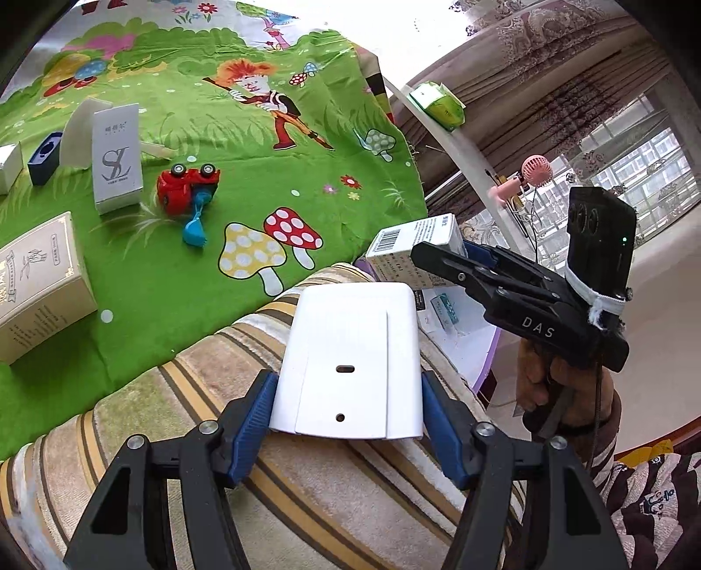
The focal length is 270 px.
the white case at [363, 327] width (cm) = 5.9
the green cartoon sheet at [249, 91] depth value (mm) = 313
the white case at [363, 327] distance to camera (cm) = 12.1
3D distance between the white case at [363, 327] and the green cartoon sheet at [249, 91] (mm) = 430
